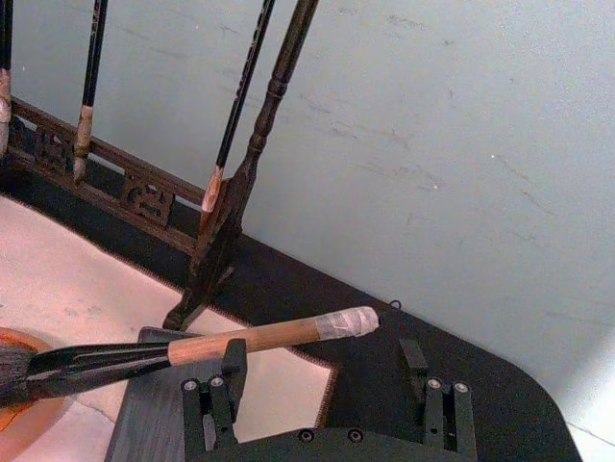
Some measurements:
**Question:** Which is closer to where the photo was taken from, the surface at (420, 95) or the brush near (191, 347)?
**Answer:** The brush near (191, 347)

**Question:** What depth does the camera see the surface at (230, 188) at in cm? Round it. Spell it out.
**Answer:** Twenty-nine centimetres

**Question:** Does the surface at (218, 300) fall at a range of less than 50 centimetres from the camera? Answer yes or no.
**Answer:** Yes

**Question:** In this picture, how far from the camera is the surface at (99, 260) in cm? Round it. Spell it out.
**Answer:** Thirty-five centimetres

